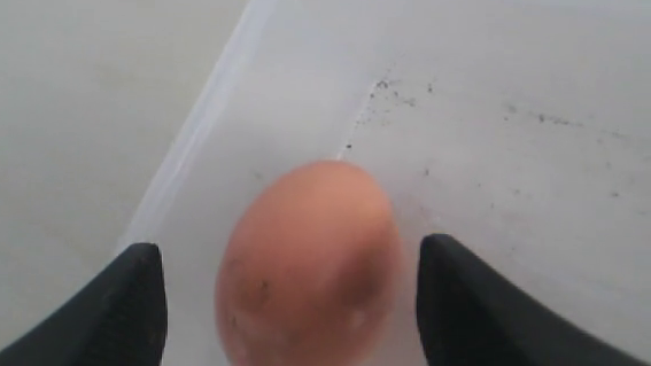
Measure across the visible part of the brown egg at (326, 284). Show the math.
True span ≈ 4.2 cm
Edges: (226, 251), (392, 306)
Span in the image = sqrt((392 - 226)^2 + (306 - 251)^2) = 175 px
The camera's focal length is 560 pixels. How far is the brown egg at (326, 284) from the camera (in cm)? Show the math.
Distance from the camera = focal length * true span / span in the image = 560 * 4.2 / 175 = 13.4 cm
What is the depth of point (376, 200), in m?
0.134
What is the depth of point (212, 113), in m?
0.226
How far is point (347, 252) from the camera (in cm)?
12.5
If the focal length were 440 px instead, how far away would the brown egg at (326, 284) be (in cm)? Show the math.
Distance from the camera = focal length * true span / span in the image = 440 * 4.2 / 175 = 10.6 cm
